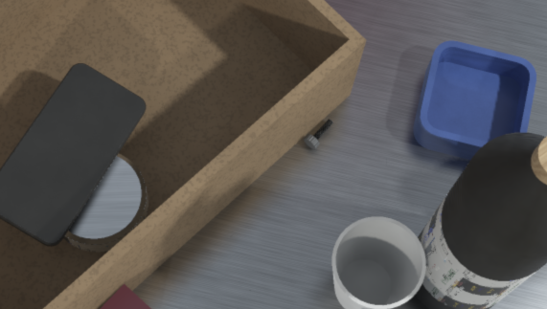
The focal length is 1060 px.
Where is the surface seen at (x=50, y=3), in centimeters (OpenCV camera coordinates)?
(-20.7, -14.0, 98.2)

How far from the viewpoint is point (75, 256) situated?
3.026 feet

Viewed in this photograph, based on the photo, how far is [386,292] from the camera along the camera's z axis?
3.029 ft

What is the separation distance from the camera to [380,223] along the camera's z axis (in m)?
0.857

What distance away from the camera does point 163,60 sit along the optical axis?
0.986 m

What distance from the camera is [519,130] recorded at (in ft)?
3.103

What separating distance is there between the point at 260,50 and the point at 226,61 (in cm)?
3.4

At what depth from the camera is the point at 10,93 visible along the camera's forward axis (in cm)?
96.9

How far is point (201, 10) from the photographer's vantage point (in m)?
1.005

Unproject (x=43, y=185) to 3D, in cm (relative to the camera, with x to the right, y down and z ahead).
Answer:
(-19.1, 2.5, 88.6)

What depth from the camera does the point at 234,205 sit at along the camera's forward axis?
3.107ft

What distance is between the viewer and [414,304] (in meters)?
0.925

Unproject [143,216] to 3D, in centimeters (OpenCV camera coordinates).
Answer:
(-11.2, 5.4, 91.5)

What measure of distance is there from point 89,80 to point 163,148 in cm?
9.1
